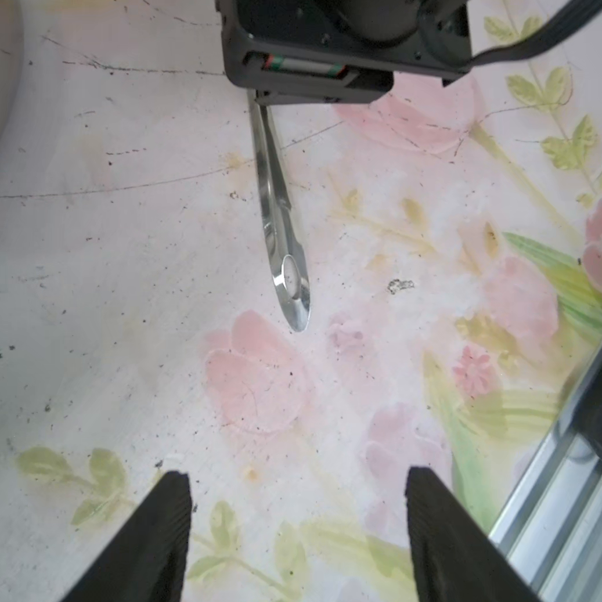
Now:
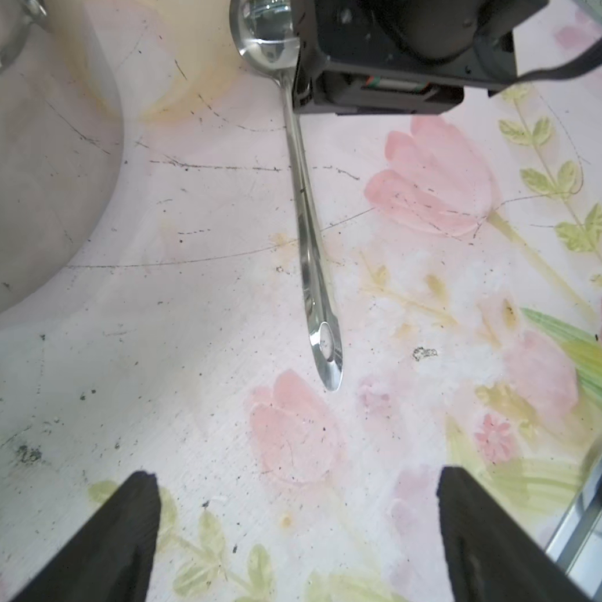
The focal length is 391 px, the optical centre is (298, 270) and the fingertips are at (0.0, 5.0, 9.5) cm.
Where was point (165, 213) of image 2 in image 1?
[88, 129]
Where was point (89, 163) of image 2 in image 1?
out of view
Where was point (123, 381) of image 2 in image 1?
[49, 334]
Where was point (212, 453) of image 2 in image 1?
[163, 408]
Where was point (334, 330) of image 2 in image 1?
[299, 264]
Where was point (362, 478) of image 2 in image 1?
[334, 423]
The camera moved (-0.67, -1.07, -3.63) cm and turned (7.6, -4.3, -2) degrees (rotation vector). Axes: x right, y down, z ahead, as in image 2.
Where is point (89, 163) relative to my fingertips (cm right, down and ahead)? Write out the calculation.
Same point in image 1: out of view, so can't triangulate
Estimated depth: about 22.6 cm
Right of the camera: about -12.0 cm
Down from the camera: about -5.8 cm
Offset = (right, down, depth) - fingertips = (-12.0, -5.8, 22.6) - (0.0, 5.0, 9.5) = (-12.0, -10.8, 13.1) cm
Is that point where the fingertips would close? no
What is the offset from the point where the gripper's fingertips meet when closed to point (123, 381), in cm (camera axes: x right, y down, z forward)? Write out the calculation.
Same point in image 1: (49, 334)
Lens distortion: small
With the camera's turn undone = (49, 334) rotated by (-7.6, 4.3, 2) degrees = (79, 376)
Disparity in x = 79 - 123 = -44 px
Pixels from centre = 79 - 298 = -219 px
Depth = (focal length * move right - pixels from centre * move ahead) / disparity = (391 * (-0.67) - (-219) * (-3.63)) / (-44) = (-261.97 - 794.97) / (-44) = -1056.94 / (-44) = 24.0 cm
Right of the camera: about -10.8 cm
Down from the camera: about 6.4 cm
Offset = (right, down, depth) - fingertips = (-10.8, 6.4, 24.0) - (0.0, 5.0, 9.5) = (-10.8, 1.4, 14.5) cm
Is that point where the fingertips would close? no
